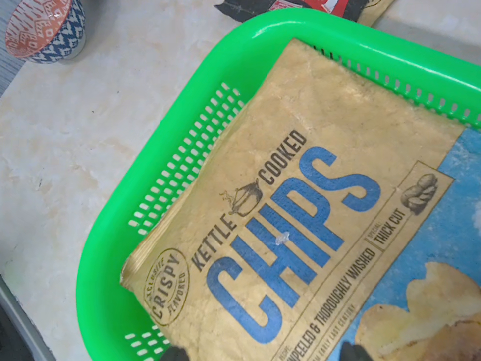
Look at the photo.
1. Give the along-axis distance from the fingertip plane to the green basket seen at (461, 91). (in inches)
4.8 inches forward.
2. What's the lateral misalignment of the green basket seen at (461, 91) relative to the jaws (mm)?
Something like 109 millimeters to the right.
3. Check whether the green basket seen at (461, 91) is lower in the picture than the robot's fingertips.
No.
